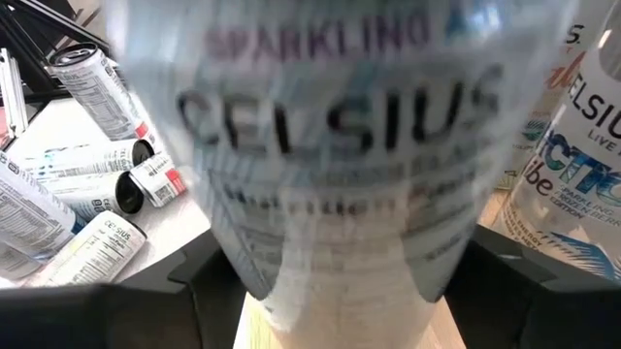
<question>i need the depth for pixel (274, 257)</question>
<answer>approx. 61 millimetres</answer>
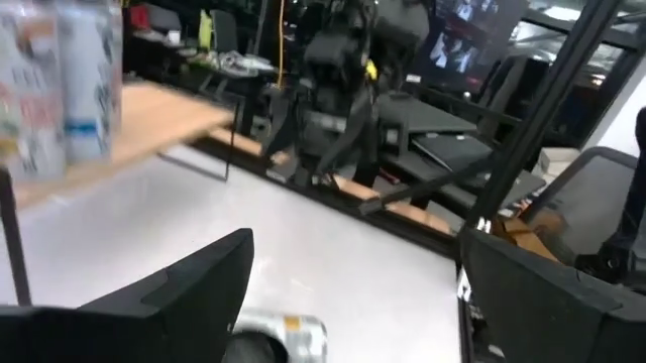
<question>i need the depth for pixel (154, 66)</question>
<answer>approx. 3237 millimetres</answer>
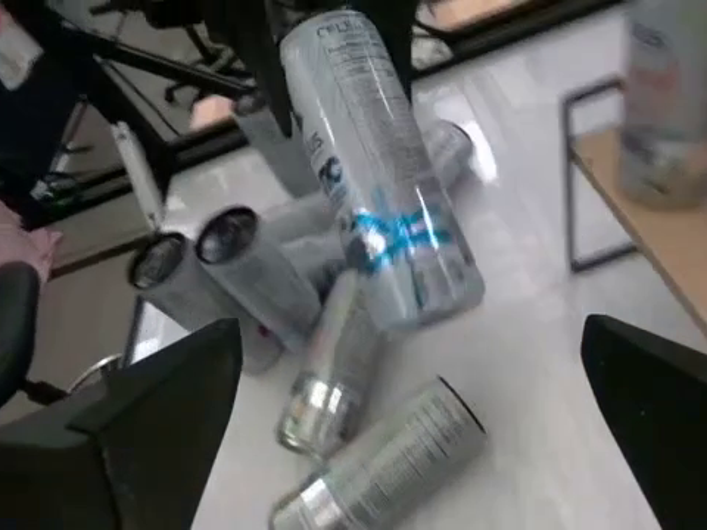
<question>i need the depth for pixel (31, 112)</question>
<answer>approx. 2692 millimetres</answer>
